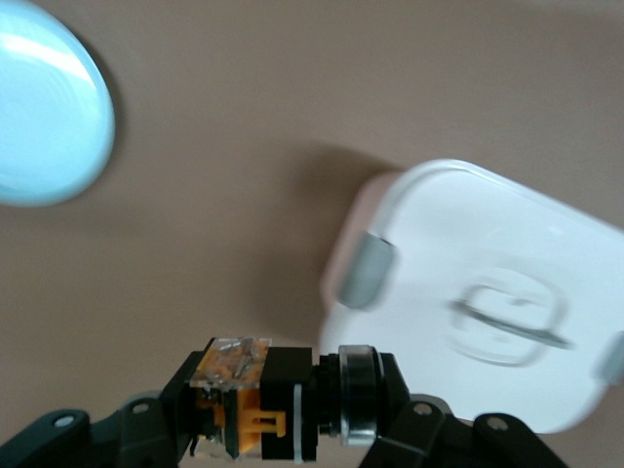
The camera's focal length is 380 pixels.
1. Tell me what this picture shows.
A black gripper with orange parts is in front of a brownish surface holding a light blue round dish and a container with a white lid and grey clips.
2. Check whether the distance from the camera to the white box located at (x=487, y=292) exceeds 0.21 meters. Return a boolean.
true
3. Camera-to-blue plate located at (x=44, y=117) range (meters)?
0.375 meters
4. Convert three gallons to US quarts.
Three US gallons equal 12 US quarts.
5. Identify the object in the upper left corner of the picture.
It is a round, light blue object that looks like a plate or shallow dish.
6. Straight-line distance, the blue plate located at (x=44, y=117) to the white box located at (x=487, y=292) (meters)?
0.471 meters
7. what is distance of the point located at (x=254, y=406) to the camera
I need it in meters.
0.125 meters
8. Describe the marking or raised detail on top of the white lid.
The white lid has a circular outline with a thin grey bar across it.
